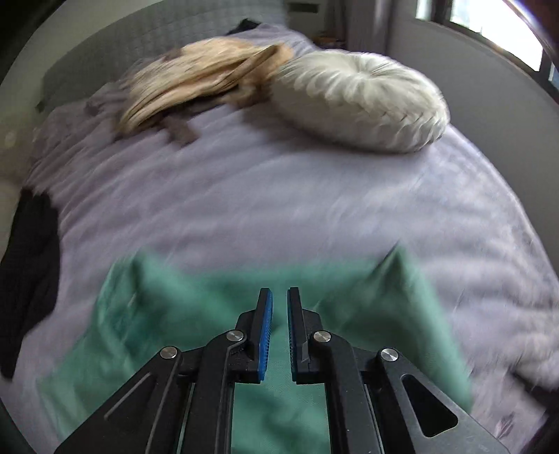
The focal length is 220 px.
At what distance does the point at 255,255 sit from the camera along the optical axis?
21.0 centimetres

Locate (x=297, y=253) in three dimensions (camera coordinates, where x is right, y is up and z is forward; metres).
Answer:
(0.016, -0.016, 0.208)

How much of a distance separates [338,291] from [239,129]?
33.0 centimetres

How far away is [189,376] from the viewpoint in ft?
0.180

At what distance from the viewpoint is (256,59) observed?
355 mm

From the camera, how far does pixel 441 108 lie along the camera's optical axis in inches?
9.60

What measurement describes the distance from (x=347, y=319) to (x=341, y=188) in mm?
169

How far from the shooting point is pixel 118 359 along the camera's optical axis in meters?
0.152

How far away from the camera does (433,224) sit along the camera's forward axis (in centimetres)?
22.7

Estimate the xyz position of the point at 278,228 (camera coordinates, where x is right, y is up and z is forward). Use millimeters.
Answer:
(-2, 8, 227)

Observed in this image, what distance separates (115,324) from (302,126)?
0.390 m

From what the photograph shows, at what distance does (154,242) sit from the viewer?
0.773 feet

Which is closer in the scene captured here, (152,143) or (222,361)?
(222,361)

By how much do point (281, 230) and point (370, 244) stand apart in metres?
0.097

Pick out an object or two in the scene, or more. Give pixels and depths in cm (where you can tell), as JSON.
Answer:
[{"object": "green garment", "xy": [195, 307], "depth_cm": 17.9}, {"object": "grey headboard", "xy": [105, 46]}, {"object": "lavender bed cover", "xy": [279, 195], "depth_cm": 26.3}, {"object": "tan garment", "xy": [195, 80], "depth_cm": 36.4}, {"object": "round white pleated cushion", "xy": [359, 101], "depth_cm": 24.5}, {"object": "black garment", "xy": [31, 279]}]

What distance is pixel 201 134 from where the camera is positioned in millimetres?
352

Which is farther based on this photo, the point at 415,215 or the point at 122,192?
the point at 122,192

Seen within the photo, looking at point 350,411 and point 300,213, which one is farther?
point 300,213
